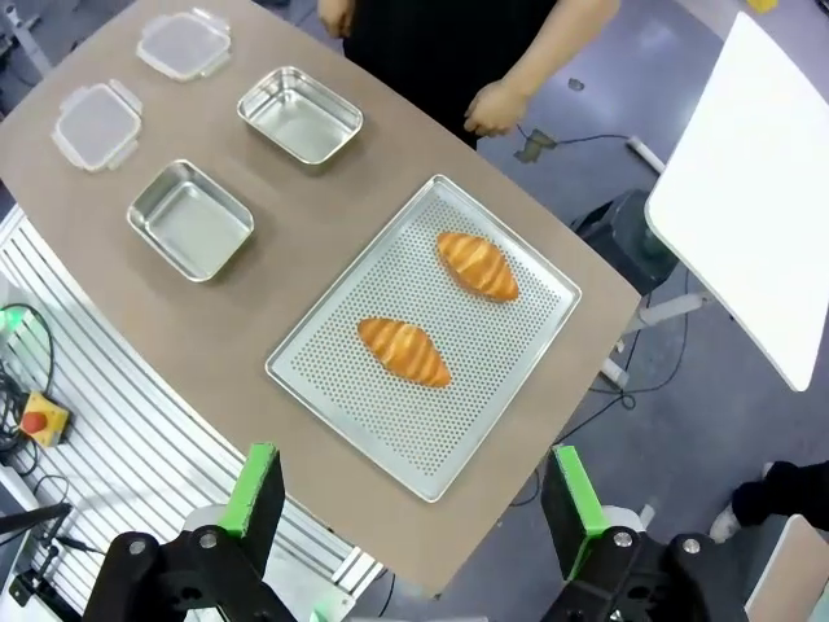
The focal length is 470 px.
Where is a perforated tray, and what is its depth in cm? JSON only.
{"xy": [421, 433], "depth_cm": 65.0}
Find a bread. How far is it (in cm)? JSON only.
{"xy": [402, 346], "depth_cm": 62.2}
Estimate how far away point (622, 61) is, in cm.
206.3
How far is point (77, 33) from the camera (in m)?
1.587
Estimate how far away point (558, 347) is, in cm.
71.1
